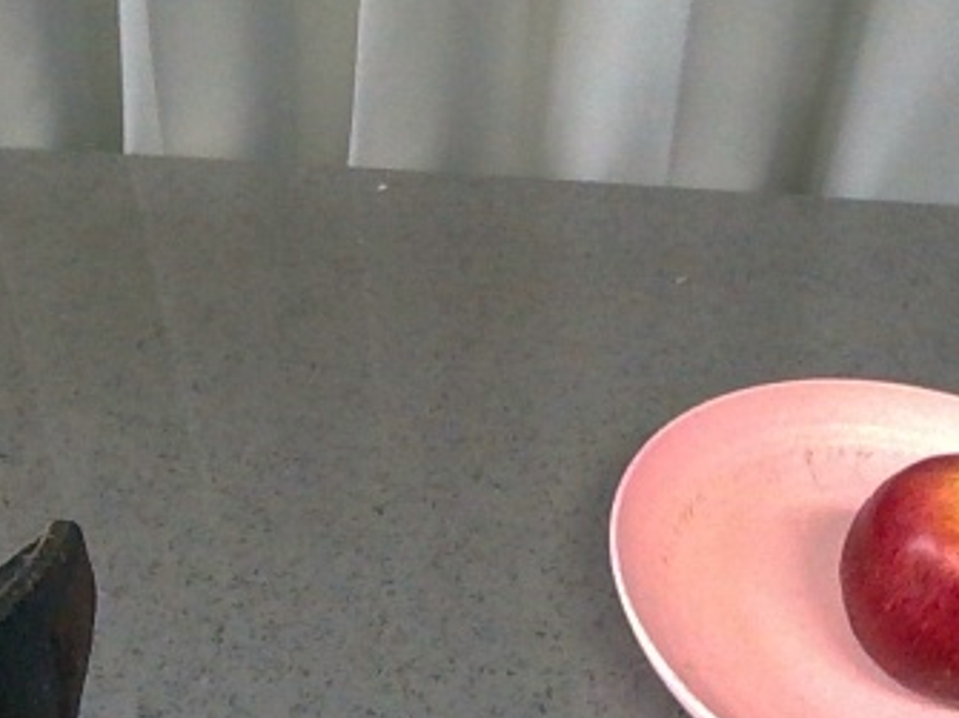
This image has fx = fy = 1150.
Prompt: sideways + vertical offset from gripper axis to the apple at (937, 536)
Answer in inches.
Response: 5.9in to the right and 6.5in down

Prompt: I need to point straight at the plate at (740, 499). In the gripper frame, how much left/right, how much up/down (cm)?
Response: 11.6cm to the right and 22.3cm down

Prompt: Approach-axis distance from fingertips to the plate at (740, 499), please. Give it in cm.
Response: ~29.2cm

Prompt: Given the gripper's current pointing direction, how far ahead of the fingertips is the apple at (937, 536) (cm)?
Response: ~20.0cm

